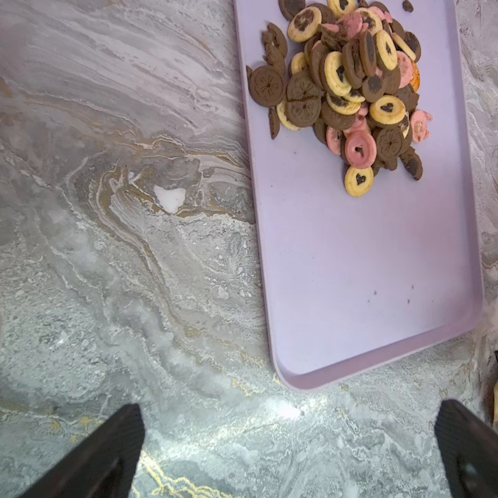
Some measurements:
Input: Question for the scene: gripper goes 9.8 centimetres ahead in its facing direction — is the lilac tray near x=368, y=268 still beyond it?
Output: yes
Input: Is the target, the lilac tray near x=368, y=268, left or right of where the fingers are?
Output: right
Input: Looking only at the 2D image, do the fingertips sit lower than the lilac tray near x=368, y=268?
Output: yes
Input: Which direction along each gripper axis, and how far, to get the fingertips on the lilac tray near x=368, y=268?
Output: right 7.5 centimetres, then down 6.5 centimetres, then forward 19.1 centimetres
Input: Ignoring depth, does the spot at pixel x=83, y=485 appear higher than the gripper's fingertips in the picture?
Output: no
